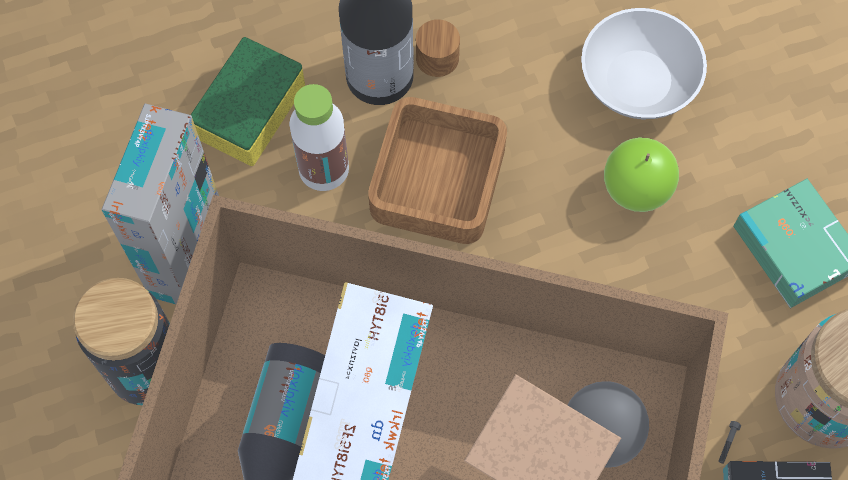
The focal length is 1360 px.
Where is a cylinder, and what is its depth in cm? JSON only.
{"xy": [437, 48], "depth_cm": 119.0}
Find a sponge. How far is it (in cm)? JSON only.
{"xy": [248, 101], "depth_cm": 116.5}
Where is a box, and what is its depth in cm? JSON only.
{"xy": [796, 242], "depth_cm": 112.8}
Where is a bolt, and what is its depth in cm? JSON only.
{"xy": [729, 440], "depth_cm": 108.6}
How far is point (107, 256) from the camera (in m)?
1.153
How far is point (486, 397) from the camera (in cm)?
110.3
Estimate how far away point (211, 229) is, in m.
1.032
